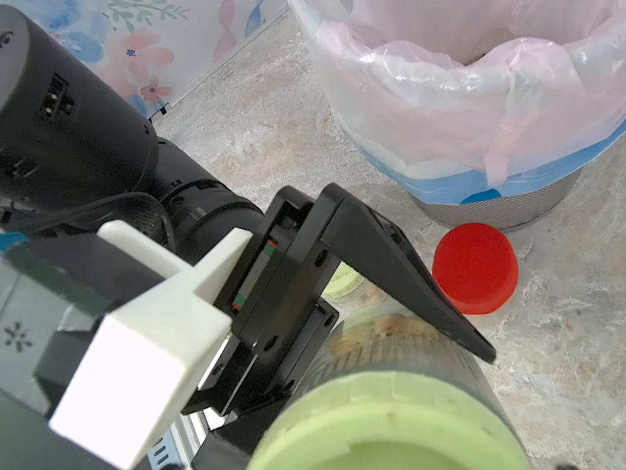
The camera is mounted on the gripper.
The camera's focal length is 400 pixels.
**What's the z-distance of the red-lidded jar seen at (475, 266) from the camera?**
Around 12.1 inches.

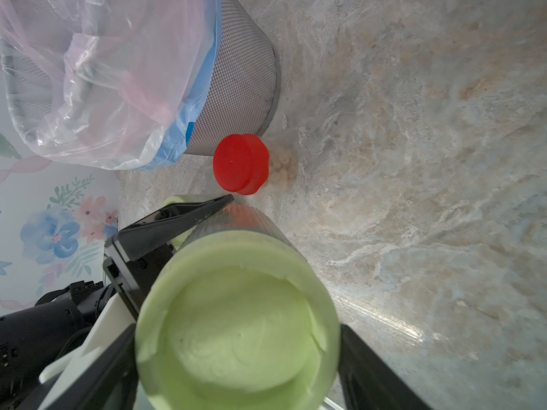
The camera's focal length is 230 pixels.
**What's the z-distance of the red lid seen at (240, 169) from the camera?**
Around 10.7 inches.

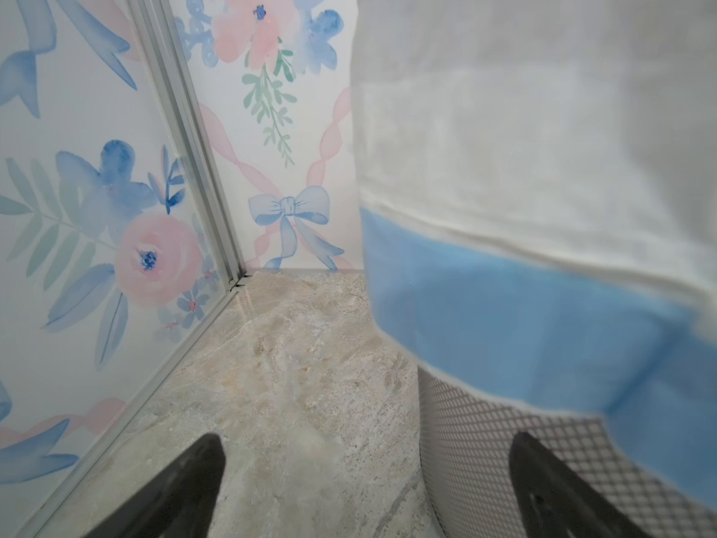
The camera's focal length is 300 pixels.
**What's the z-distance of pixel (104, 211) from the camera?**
Around 14.2 inches.

